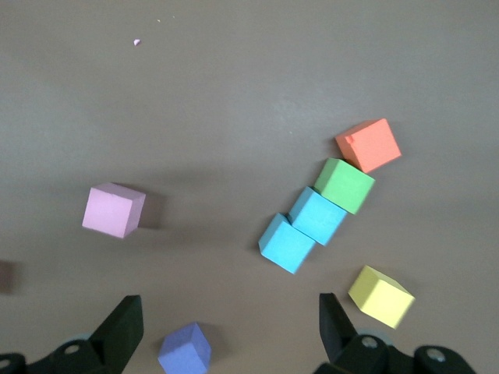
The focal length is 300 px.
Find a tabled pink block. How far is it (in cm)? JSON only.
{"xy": [113, 210], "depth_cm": 42.8}
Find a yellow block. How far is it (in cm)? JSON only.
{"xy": [378, 295], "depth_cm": 46.0}
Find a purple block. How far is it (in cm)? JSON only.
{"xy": [185, 350], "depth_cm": 46.3}
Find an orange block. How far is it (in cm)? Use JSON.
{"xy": [368, 146], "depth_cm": 42.7}
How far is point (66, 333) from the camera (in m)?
0.52
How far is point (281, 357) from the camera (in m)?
0.54
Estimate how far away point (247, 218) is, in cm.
50.1
